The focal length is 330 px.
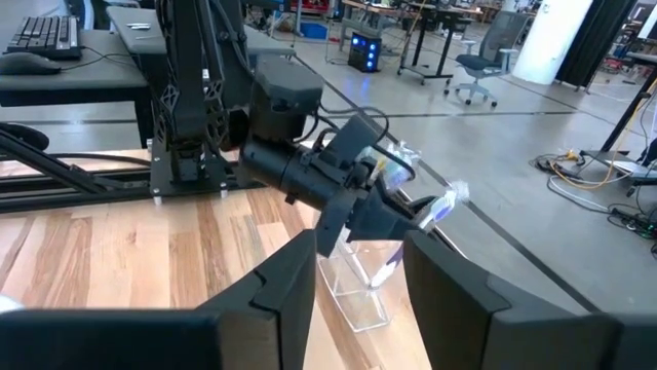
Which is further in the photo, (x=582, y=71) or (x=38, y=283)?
(x=582, y=71)

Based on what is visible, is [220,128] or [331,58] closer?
[220,128]

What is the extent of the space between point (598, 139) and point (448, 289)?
504.1cm

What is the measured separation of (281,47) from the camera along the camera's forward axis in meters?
1.095

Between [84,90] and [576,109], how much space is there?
5996 millimetres

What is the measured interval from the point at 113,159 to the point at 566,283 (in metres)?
2.197

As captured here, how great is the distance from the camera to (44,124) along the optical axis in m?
2.446

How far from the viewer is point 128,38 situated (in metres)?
0.912

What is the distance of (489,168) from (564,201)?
2.016 ft

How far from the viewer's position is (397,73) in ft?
17.053

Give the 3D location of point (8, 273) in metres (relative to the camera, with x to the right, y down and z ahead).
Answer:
(-0.398, 0.109, 0.409)

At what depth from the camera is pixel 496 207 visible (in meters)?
2.397

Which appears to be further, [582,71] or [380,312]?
[582,71]

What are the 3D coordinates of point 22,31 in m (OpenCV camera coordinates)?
(-0.911, -0.460, 0.979)

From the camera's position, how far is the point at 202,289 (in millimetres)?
433

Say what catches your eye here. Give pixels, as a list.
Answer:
- clear cup (361, 293)

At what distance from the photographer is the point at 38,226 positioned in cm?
48.1

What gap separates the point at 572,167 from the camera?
10.362 feet
